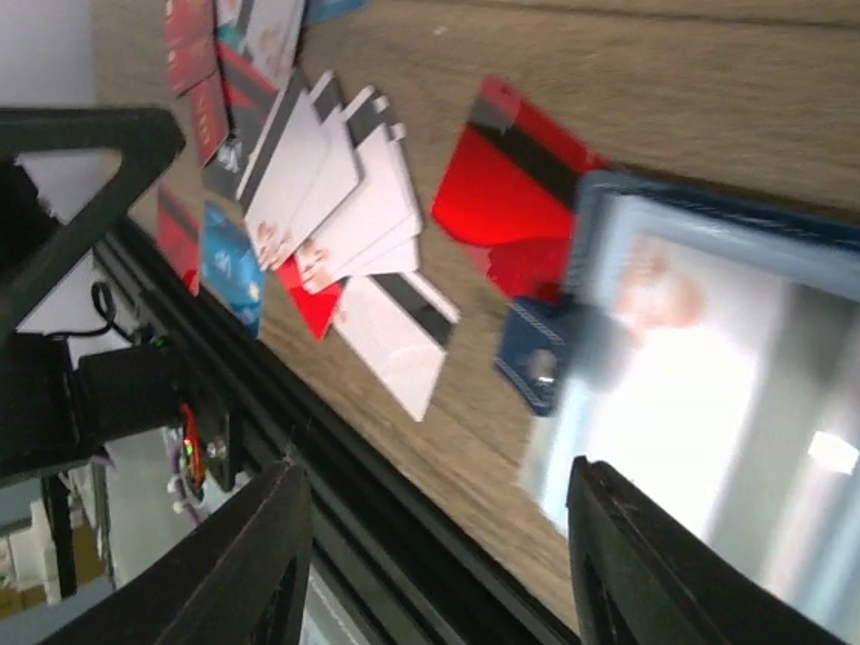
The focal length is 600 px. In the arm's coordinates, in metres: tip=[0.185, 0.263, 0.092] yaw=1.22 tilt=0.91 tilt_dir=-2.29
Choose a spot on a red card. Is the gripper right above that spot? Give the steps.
Red card: at (505, 196)
Spot straight below the gripper: (663, 403)
Gap right in the picture ≈ -0.062 m
Gap up in the picture ≈ 0.047 m
Picture right, in the arm's axes = (cos(yaw), sin(yaw)) = (cos(1.22), sin(1.22)) = (0.344, 0.939)
Picture up, in the arm's axes = (-sin(yaw), cos(yaw)) = (-0.939, 0.344)
Move = gap right × picture right + gap up × picture up = -0.062 × (0.344, 0.939) + 0.047 × (-0.939, 0.344) = (-0.065, -0.042) m
New position = tip + move = (0.185, 0.263) + (-0.065, -0.042) = (0.120, 0.221) m
Length of the move = √((-0.065)² + (-0.042)²) = 0.077 m
Lined up (within 0.02 m)? 0.077 ≥ 0.02, so no
